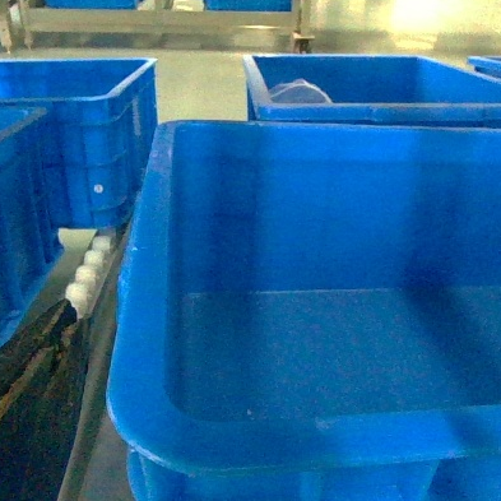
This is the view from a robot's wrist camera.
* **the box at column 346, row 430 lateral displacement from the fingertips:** Right: 1.6 centimeters.
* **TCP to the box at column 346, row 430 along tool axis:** 1.5 centimeters.
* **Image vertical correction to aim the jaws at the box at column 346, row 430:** Down.
